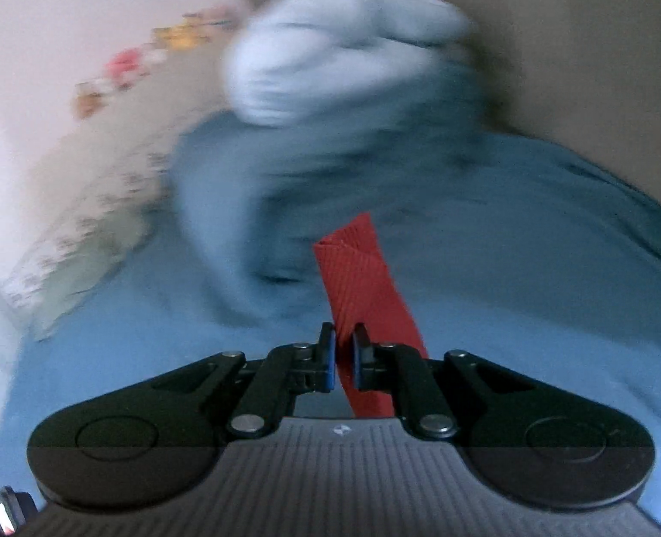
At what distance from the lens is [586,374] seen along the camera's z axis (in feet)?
0.638

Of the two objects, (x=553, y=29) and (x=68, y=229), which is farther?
(x=68, y=229)

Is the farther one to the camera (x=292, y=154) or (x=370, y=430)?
(x=292, y=154)

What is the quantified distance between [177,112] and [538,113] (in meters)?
1.347

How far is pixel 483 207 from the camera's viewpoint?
1.290ft

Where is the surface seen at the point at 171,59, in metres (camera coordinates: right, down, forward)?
(-0.724, -0.929, 1.078)

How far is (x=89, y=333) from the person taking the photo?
2.221 feet

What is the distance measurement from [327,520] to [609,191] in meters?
0.477

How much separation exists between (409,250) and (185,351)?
0.356 metres

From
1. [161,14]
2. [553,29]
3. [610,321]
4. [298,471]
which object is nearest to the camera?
[298,471]

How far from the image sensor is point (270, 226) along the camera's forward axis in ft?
1.135

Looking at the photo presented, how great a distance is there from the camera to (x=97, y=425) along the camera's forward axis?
0.159ft

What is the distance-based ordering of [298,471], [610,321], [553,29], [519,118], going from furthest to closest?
[519,118] > [553,29] > [610,321] > [298,471]

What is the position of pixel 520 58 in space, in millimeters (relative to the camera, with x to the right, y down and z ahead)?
(303, -338, 367)

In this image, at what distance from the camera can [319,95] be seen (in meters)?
0.353

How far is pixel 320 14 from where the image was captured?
1.052 ft

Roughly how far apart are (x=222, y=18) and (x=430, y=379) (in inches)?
64.41

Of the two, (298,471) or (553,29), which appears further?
(553,29)

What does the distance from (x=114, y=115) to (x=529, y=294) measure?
1578 mm

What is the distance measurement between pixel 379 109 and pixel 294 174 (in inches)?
5.54

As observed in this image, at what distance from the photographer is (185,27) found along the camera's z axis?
1043 millimetres

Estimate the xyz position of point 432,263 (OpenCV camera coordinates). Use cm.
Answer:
(12.0, -0.5, 36.5)

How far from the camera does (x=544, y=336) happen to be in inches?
9.44
